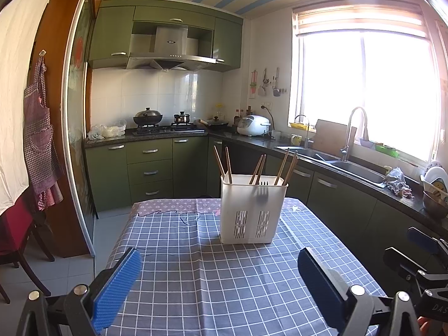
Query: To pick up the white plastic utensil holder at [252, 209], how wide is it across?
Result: 0.135 m
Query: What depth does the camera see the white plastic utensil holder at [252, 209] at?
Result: 0.406 m
